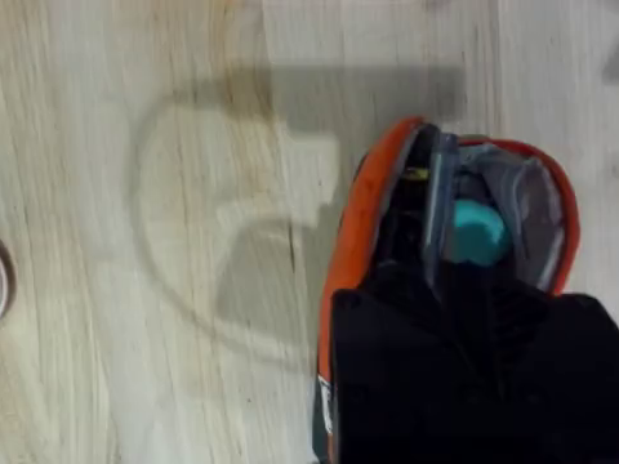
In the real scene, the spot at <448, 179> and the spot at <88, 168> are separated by 23 centimeters, point to point.
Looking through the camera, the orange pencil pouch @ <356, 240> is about 21 centimeters away.
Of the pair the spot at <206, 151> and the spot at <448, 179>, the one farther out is the spot at <206, 151>.
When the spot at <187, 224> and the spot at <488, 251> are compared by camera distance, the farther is the spot at <187, 224>.
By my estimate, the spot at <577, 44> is 27 centimeters from the camera.
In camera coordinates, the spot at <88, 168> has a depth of 30 centimeters.
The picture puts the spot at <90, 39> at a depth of 29 centimeters.
